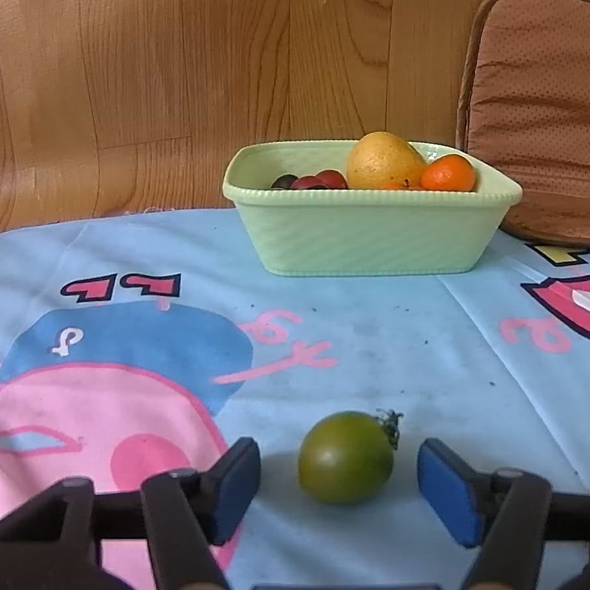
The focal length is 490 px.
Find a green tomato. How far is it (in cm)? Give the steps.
Location: (346, 456)
Edge pixels: (340, 505), (353, 411)
Apparent size = √((353 − 340)² + (505 − 411)²) = 95 px
True size ≈ 2.9 cm
Depth = focal length × true size / apparent size = 490 × 2.9 / 95 = 15.0 cm
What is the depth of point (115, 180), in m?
0.386
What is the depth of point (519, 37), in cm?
36.7
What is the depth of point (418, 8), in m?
0.351
